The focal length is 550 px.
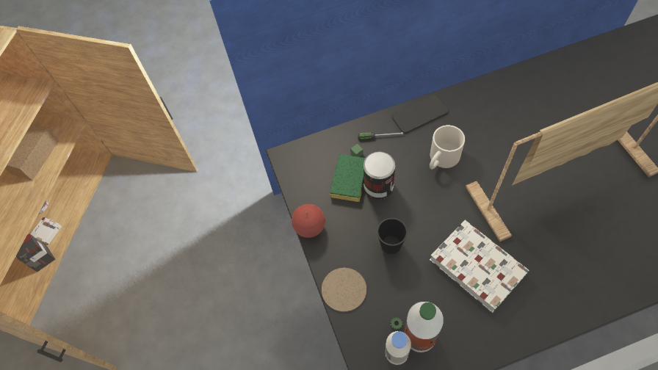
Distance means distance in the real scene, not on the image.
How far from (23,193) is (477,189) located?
154.6cm

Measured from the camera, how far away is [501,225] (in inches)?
50.75

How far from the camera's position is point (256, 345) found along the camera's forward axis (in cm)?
186.1

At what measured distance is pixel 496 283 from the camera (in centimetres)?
120.4

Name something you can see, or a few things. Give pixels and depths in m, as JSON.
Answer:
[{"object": "book", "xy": [479, 266], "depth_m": 1.226}, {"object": "bottle", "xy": [397, 347], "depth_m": 1.069}, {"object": "coaster", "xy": [344, 289], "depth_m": 1.247}, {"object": "mug", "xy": [448, 142], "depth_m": 1.415}]

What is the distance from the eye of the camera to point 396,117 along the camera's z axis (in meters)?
1.462

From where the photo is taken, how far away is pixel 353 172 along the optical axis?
136.6cm

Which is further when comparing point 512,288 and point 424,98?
point 424,98

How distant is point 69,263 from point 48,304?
0.529ft

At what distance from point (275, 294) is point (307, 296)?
11.5cm

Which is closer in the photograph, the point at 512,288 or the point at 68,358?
the point at 512,288

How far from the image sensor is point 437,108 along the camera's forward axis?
1.467 metres

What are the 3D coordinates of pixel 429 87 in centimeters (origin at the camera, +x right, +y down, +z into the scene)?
(34.9, -33.6, 190.2)

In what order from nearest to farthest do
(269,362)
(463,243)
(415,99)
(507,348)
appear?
(507,348) → (463,243) → (415,99) → (269,362)

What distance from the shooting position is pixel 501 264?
122.4 cm

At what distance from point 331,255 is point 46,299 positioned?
49.82 inches

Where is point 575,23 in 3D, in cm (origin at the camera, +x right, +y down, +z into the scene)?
(84.6, -55.6, 189.1)

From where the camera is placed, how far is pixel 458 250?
124.7 cm
